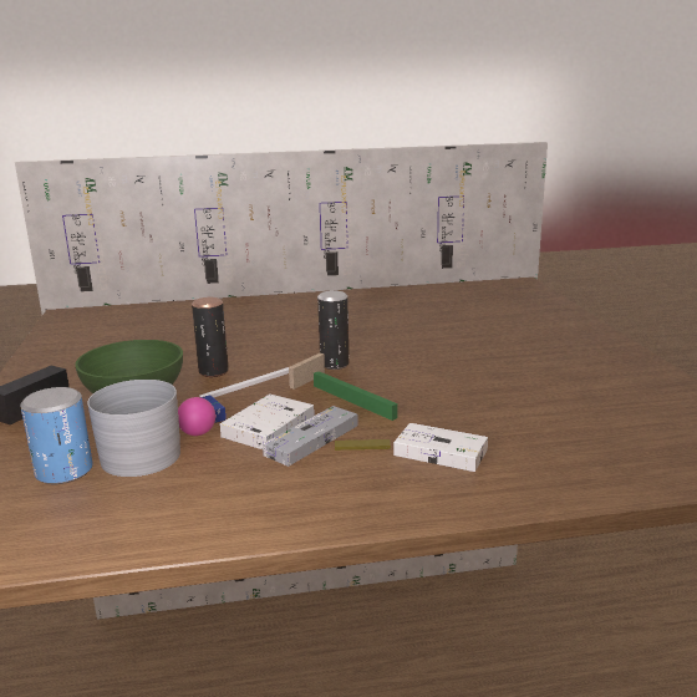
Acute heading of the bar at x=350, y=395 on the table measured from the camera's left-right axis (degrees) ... 47
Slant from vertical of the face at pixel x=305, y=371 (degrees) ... 1
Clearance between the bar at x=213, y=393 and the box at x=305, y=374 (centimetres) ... 4.0
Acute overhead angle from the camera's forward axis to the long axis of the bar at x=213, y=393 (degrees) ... 50
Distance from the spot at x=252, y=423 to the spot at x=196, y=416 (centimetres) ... 8.0
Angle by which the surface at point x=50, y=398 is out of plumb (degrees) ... 90
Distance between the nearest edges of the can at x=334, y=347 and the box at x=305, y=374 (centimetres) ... 1.7
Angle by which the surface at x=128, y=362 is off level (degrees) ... 59
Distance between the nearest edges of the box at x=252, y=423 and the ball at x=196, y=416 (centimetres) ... 1.1
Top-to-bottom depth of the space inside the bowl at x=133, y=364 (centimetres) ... 6.5
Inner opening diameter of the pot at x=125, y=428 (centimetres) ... 11.3
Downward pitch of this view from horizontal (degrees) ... 21
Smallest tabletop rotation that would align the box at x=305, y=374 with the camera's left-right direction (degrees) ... 52
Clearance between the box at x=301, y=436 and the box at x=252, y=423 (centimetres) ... 0.6
